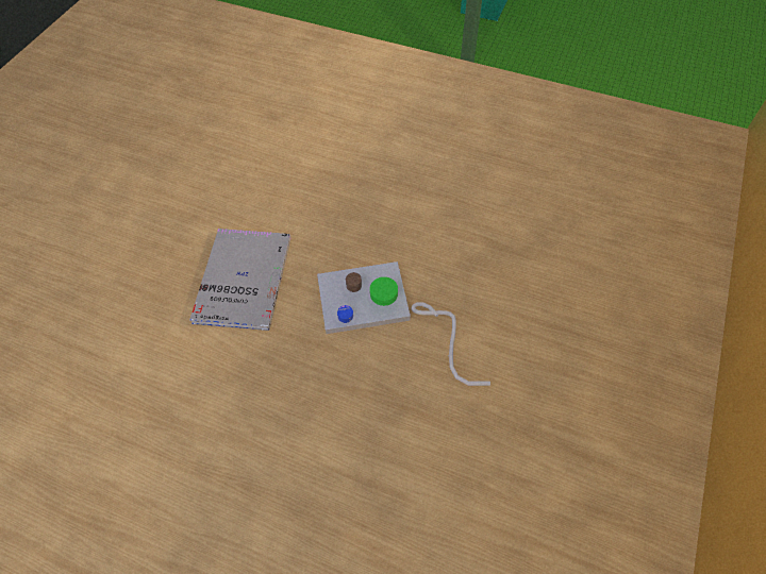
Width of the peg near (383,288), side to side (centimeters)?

4

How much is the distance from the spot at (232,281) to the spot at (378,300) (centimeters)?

24

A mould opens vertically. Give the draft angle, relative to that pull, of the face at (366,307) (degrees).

90

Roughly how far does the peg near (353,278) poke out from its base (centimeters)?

2

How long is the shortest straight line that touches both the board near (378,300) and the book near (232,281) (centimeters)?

6

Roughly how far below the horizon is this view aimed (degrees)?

57

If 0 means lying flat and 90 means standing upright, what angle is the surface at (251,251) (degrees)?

0

